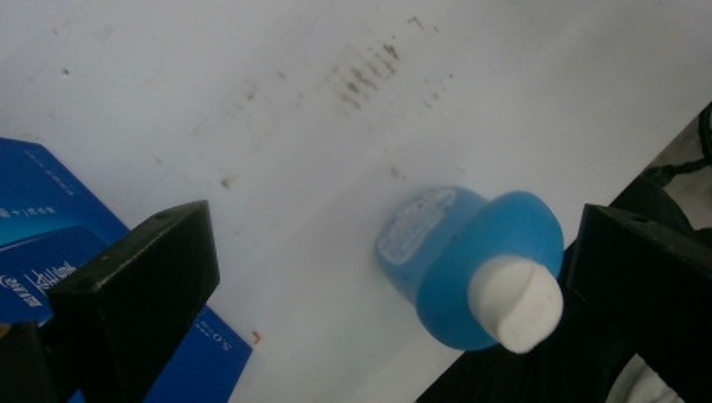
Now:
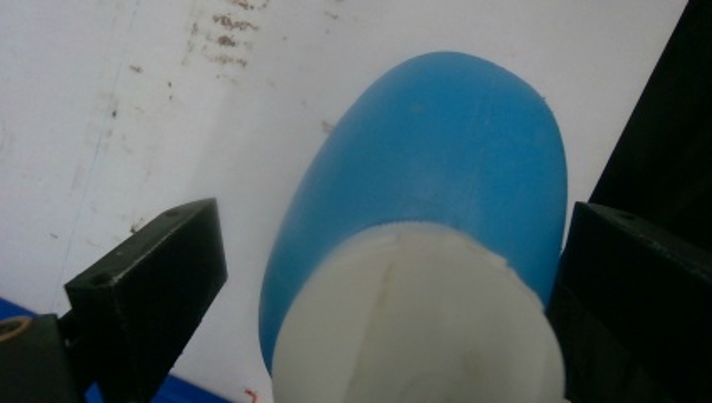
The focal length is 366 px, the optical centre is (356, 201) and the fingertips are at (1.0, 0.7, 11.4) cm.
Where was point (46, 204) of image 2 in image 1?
[164, 135]
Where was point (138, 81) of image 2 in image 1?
[279, 82]
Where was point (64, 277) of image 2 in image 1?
[149, 197]
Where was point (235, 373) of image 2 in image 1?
[251, 316]
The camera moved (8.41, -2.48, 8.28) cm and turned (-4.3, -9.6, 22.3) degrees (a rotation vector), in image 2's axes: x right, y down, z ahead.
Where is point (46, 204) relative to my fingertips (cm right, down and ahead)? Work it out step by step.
Same point in image 1: (164, 135)
Lens distortion: small
With the camera's turn undone = (164, 135) rotated by (4.3, 9.6, -22.3) degrees = (219, 175)
Parallax in x = 219 - 46 = 173 px
Pixels from centre = 219 - 356 = -137 px
Depth = (focal length * move right - pixels from centre * move ahead) / parallax = (366 * 8.41 - (-137) * 8.28) / 173 = (3078.06 - (-1134.36)) / 173 = 4212.42 / 173 = 24.3 cm
Right of the camera ≈ -20.9 cm
Down from the camera ≈ 0.1 cm
Offset = (right, down, depth) - fingertips = (-20.9, 0.1, 24.3) - (1.0, 0.7, 11.4) = (-21.9, -0.6, 12.9) cm
Between the fingers? no
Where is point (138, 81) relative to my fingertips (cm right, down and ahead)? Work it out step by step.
Same point in image 1: (279, 82)
Lens distortion: small
With the camera's turn undone = (279, 82) rotated by (4.3, 9.6, -22.3) degrees = (295, 82)
Parallax in x = 295 - 138 = 157 px
Pixels from centre = 295 - 356 = -61 px
Depth = (focal length * move right - pixels from centre * move ahead) / parallax = (366 * 8.41 - (-61) * 8.28) / 157 = (3078.06 - (-505.08)) / 157 = 3583.14 / 157 = 22.8 cm
Right of the camera ≈ -13.7 cm
Down from the camera ≈ -7.6 cm
Offset = (right, down, depth) - fingertips = (-13.7, -7.6, 22.8) - (1.0, 0.7, 11.4) = (-14.7, -8.3, 11.4) cm
Between the fingers? no
